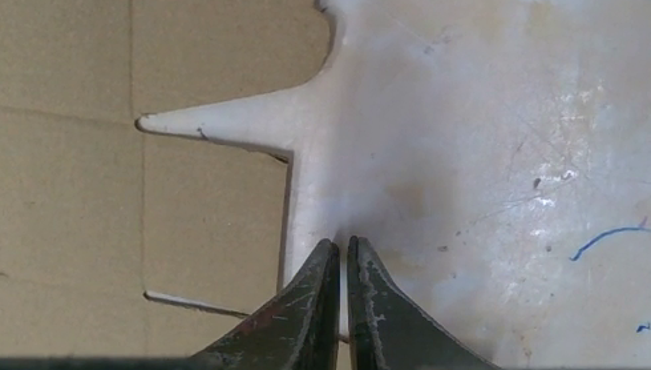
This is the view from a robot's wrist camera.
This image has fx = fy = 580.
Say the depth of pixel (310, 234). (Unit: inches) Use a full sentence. The z-distance from the camera to pixel (310, 234) is 6.0 inches.
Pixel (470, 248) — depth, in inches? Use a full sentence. Seen from the camera, pixel (470, 248) lies at a depth of 5.7 inches.
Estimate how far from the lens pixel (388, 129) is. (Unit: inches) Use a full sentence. From the lens, pixel (388, 129) is about 5.5 inches away.
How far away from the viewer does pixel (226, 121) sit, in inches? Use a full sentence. Judging by eye, pixel (226, 121) is 5.7 inches from the camera.
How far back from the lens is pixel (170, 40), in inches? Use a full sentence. From the viewpoint of this photo, pixel (170, 40) is 5.6 inches away.
